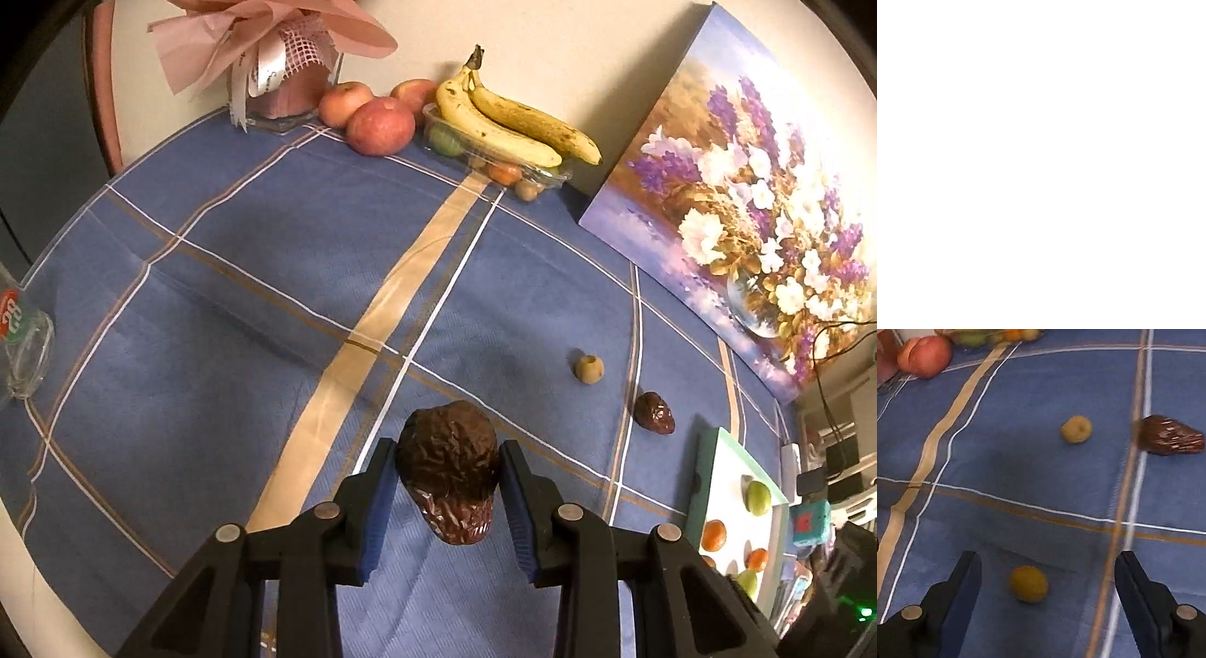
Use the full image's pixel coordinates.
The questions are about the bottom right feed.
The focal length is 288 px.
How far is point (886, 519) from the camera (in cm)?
28.4
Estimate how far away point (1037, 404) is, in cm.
30.3
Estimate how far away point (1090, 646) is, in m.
0.16
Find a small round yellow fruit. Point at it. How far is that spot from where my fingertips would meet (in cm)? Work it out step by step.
Where the fingertips would meet: at (1047, 562), depth: about 12.9 cm
Small round yellow fruit: at (1028, 584), depth: about 18.1 cm
Forward = object depth - fingertip depth = 18.1 - 12.9 = 5.2 cm
Right of the fingertips: about -1.2 cm
Down from the fingertips: about 3.0 cm
Distance = sqrt(forward^2 + right^2 + down^2) = sqrt(5.2^2 + (-1.2)^2 + 3.0^2) = 6.1 cm
